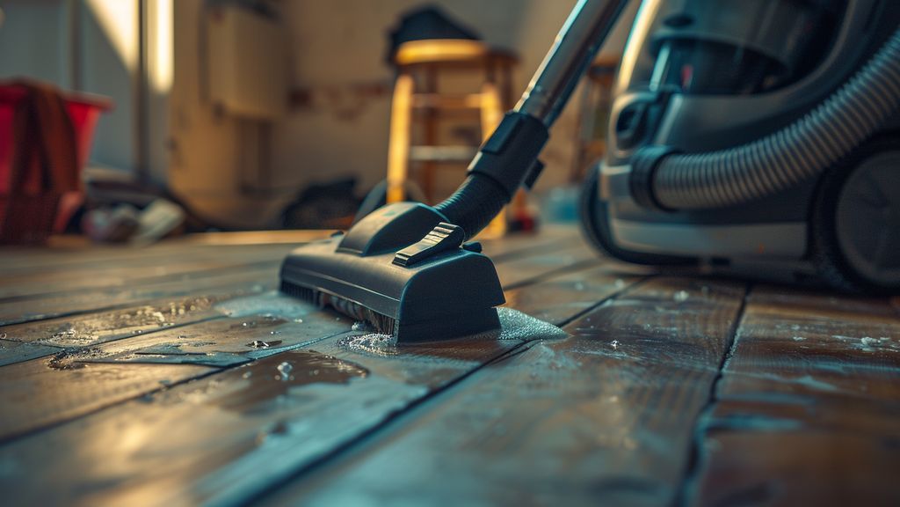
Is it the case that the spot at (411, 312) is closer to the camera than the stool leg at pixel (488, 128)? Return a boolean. True
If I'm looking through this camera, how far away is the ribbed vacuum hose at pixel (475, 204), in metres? Its depth is about 1.305 m.
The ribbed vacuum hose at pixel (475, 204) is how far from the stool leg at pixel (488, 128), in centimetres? Around 182.4 cm, point to point.
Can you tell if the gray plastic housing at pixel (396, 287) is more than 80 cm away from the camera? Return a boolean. True
